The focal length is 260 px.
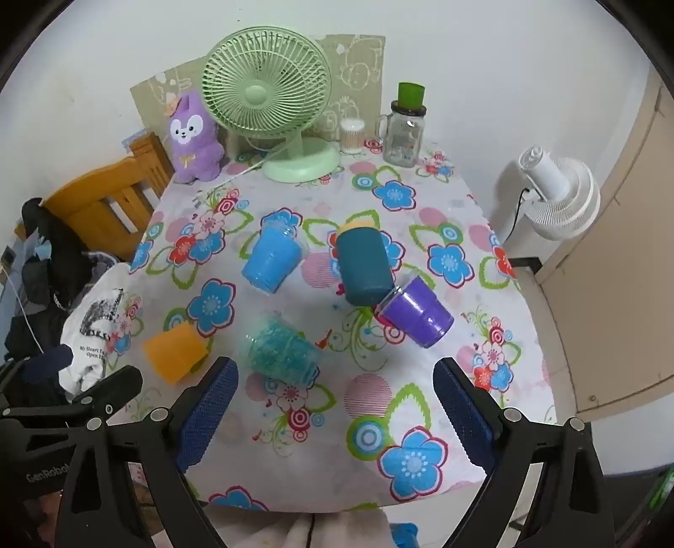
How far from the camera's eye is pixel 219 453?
0.250 m

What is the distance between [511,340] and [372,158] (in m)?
0.462

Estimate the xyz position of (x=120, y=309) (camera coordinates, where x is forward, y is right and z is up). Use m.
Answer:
(0.353, -0.390, -0.038)

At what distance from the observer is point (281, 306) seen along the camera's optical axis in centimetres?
35.2

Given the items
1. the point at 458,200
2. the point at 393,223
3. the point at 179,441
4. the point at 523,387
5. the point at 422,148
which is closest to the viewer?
the point at 179,441

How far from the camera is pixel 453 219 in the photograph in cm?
42.8

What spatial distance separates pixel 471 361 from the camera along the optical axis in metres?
0.301

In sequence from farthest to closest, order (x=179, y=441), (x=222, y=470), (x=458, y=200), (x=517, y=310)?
(x=458, y=200) → (x=517, y=310) → (x=222, y=470) → (x=179, y=441)

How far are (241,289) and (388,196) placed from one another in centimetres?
30.9

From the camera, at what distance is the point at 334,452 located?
255mm

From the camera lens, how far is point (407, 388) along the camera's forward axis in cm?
29.0

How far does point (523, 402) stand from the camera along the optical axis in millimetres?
263

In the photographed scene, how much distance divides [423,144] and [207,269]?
0.583 m

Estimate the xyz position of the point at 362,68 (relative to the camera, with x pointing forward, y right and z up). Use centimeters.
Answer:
(41.6, 6.0, 48.1)

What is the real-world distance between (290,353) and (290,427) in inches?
3.82

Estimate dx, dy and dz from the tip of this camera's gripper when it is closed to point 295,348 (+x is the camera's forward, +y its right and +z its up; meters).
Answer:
(0.134, -0.043, -0.026)

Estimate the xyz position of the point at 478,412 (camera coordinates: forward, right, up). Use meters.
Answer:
(0.071, 0.049, -0.042)

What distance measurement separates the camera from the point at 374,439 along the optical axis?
26.1cm

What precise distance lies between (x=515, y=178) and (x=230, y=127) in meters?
0.872

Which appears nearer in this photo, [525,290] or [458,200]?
[458,200]

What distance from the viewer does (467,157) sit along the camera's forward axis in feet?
2.054

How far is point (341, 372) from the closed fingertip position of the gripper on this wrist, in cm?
18.7

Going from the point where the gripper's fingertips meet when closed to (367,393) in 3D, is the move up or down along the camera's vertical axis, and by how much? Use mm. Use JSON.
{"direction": "down", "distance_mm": 88}

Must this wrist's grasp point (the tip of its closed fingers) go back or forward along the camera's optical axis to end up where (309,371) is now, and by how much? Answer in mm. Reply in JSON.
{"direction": "forward", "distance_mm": 132}

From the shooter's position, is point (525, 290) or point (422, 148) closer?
point (422, 148)

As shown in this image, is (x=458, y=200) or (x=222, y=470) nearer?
(x=222, y=470)

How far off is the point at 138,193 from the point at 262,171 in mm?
429
